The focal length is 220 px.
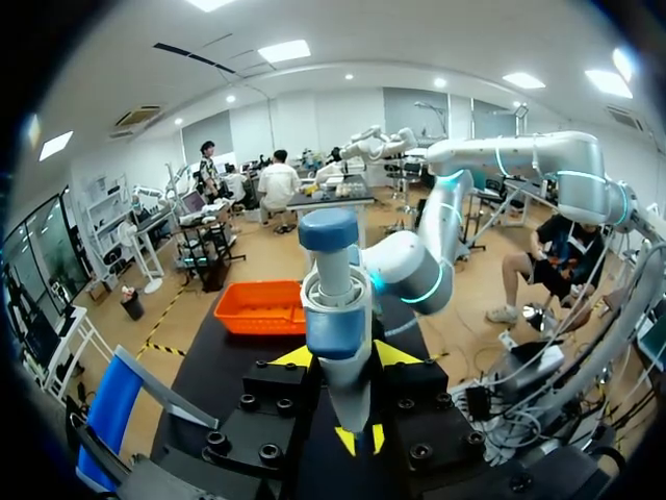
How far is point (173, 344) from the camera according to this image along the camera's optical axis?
1.388 meters

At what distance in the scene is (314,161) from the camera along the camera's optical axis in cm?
366.3

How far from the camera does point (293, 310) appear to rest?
66.1 cm

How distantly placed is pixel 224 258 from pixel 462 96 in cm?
619.1

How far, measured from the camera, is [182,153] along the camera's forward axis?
433.6cm

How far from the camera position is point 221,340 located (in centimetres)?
56.1

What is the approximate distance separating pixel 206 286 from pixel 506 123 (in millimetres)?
7393

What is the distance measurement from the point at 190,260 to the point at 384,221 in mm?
2759

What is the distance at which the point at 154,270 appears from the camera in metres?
2.496

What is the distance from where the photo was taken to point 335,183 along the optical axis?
76.83 inches

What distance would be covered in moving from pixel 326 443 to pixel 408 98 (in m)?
5.774

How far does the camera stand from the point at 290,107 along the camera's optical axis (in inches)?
156.85

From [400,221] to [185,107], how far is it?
4203 mm

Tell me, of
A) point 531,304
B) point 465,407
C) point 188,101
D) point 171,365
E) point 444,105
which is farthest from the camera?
point 444,105

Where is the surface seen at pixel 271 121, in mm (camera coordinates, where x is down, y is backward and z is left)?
(-3285, -4253, 1719)

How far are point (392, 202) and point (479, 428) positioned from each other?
3.872m

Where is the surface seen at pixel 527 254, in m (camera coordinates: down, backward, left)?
(-0.046, -1.240, -1.372)

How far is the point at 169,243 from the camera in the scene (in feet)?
10.860

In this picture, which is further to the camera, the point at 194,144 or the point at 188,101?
the point at 194,144

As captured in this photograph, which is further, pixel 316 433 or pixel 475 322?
pixel 475 322

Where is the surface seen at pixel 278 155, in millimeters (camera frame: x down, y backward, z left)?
(-1462, -2736, 914)

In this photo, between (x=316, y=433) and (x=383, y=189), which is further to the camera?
(x=383, y=189)

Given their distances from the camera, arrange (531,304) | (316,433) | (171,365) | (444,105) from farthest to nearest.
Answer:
(444,105) → (531,304) → (171,365) → (316,433)
